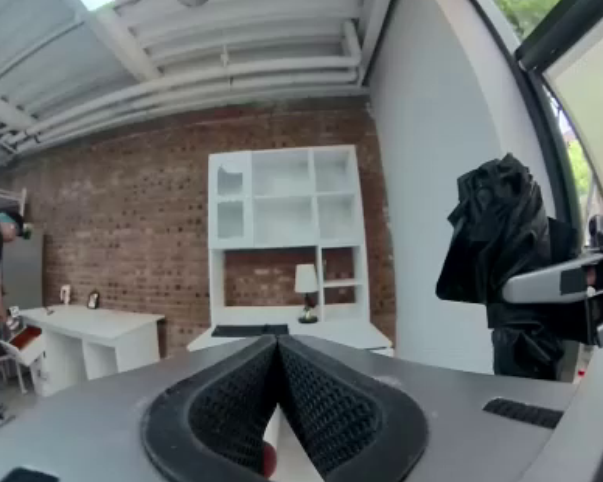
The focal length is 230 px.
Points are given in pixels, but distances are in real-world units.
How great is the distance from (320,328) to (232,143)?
1.548 m

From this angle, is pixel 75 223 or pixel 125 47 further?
pixel 75 223

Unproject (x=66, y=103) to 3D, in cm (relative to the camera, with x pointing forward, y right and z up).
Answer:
(153.3, -249.9, 145.3)

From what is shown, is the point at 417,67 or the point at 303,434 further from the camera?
the point at 417,67

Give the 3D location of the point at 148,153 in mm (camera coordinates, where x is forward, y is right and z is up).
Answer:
(1757, -1369, 784)

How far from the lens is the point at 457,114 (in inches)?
35.43

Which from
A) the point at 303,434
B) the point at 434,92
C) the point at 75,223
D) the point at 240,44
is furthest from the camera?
the point at 75,223

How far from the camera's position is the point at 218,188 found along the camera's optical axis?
1454mm

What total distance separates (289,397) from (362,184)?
1.845 m

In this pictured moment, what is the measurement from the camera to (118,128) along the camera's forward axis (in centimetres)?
175.9

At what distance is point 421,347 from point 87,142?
344.7 centimetres

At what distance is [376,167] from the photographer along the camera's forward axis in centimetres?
181.0

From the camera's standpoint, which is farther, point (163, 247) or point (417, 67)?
point (163, 247)

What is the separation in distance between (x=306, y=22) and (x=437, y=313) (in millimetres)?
2211

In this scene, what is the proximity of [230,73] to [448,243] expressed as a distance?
1.757m

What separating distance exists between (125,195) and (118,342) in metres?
1.297

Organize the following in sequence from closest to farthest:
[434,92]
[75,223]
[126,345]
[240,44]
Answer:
[434,92]
[126,345]
[240,44]
[75,223]

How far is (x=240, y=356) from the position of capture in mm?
89

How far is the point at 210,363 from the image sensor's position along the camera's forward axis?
82 millimetres

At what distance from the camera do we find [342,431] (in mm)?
69

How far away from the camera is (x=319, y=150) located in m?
1.486

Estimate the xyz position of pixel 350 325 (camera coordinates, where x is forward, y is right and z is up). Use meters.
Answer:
(1.400, 0.300, -0.513)

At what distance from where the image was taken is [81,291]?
5.466 feet
